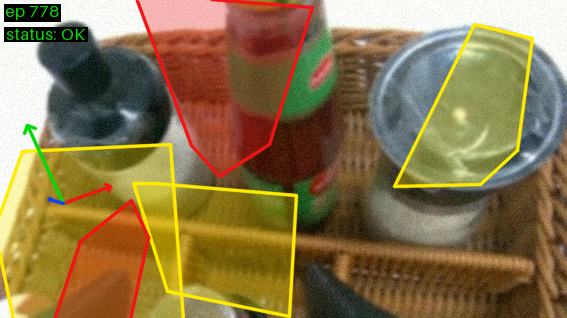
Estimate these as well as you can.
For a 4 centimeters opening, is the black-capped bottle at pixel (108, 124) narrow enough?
no
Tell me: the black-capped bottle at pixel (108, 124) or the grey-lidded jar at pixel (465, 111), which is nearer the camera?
grey-lidded jar
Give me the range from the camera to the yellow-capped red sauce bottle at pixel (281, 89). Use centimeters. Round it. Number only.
15
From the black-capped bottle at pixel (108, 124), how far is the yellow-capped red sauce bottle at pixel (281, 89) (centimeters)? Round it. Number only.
9
